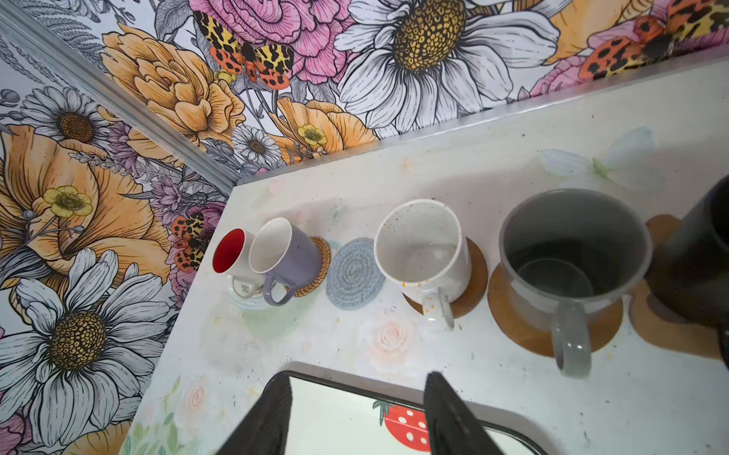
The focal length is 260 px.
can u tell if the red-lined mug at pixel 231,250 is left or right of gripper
Left, that's it.
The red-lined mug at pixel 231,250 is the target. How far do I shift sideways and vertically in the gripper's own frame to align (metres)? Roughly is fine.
It's 0.23 m to the left and 0.14 m down.
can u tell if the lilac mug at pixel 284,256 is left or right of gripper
Left, that's it.
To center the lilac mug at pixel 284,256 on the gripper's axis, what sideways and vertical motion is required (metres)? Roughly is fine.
The alignment correction needed for the lilac mug at pixel 284,256 in the end effector's frame is 0.10 m to the left and 0.10 m down.
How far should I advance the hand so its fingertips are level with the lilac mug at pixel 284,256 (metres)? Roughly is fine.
Approx. 0.25 m.
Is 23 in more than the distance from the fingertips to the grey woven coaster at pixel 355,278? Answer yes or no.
Yes
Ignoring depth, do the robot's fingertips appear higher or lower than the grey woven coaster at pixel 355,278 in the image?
The robot's fingertips are lower in the image.
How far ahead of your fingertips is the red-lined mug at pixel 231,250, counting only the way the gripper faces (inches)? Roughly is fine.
14 in ahead.
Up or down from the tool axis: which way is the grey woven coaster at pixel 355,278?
It's down in the gripper's frame.
